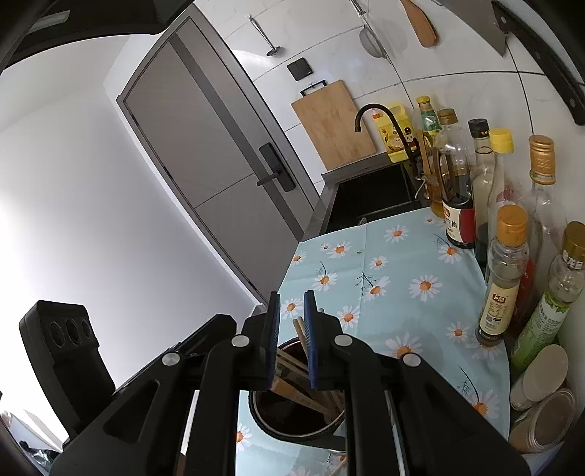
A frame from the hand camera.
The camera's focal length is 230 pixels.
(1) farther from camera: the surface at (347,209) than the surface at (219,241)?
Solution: No
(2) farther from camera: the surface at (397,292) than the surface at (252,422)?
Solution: Yes
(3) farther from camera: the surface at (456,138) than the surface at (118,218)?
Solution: No
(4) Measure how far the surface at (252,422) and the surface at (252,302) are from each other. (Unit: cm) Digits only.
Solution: 171.1
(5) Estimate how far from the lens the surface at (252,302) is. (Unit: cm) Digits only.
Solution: 196.5
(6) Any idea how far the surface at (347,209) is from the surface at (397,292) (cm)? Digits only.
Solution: 58.5
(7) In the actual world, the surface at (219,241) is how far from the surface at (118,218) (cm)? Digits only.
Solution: 77.4
